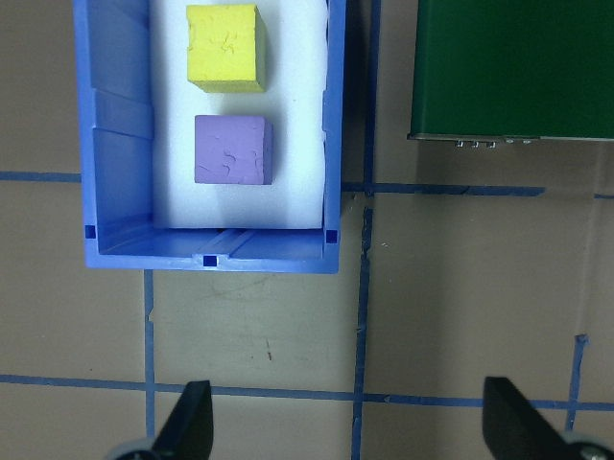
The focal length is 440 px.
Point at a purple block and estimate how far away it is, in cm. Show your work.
Position in the image: (232, 150)
Endpoints: (233, 115), (233, 184)
Span in pixels = 184 - 115 = 69 px
Physical span ≈ 5.9 cm
Distance = focal length · physical span / span in pixels = 440 · 5.9 / 69 = 37.6 cm
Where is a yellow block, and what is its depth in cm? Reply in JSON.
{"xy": [224, 46], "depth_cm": 37.2}
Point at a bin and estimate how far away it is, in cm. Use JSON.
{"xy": [109, 124], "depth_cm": 36.4}
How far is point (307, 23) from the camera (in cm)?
42.3
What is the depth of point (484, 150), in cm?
46.2
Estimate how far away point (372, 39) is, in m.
0.453
